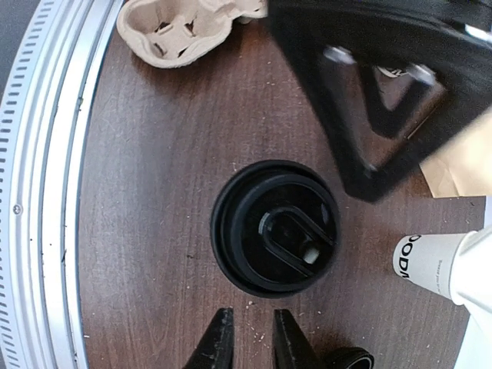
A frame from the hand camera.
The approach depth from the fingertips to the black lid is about 63 millimeters.
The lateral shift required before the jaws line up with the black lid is 13 millimeters to the right.
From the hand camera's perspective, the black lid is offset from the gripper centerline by 2 millimeters up.
